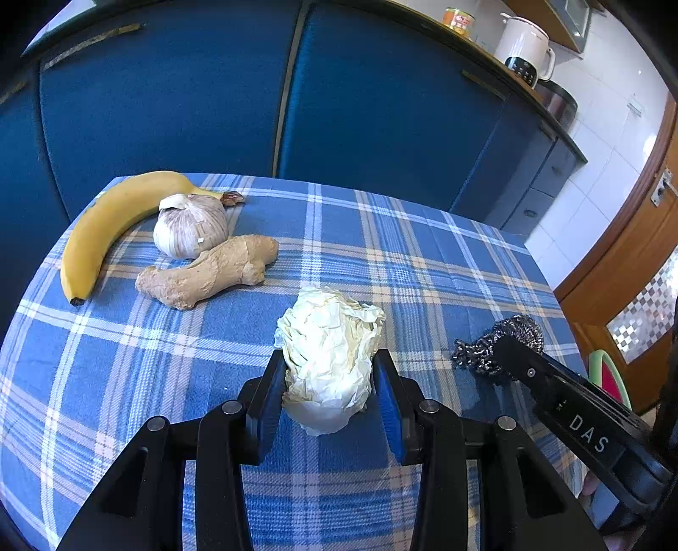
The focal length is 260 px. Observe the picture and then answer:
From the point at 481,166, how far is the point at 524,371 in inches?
24.21

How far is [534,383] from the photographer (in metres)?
0.098

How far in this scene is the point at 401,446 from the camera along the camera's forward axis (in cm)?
6.4

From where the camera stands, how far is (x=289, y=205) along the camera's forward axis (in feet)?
0.710

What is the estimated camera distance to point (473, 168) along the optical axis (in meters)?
0.529

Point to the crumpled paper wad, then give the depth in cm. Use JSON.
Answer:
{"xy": [331, 360], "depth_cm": 9.8}

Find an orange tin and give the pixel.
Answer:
[458,18]

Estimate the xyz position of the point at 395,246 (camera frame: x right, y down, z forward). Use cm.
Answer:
(5.2, -3.6, 21.2)

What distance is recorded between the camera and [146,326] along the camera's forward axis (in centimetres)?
12.4

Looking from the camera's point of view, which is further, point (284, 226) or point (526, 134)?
point (526, 134)

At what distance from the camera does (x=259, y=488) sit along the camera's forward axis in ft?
0.294

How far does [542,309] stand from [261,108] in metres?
0.432

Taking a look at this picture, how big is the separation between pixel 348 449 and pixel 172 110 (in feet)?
1.325

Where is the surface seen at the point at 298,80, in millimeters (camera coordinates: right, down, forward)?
(-48, -288, 273)

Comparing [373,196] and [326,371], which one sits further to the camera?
[373,196]

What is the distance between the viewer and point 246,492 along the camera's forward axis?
3.42 inches

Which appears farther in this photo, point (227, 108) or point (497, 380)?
point (227, 108)

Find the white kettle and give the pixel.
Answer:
(526, 53)

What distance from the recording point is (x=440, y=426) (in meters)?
0.066

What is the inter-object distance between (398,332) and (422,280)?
55mm
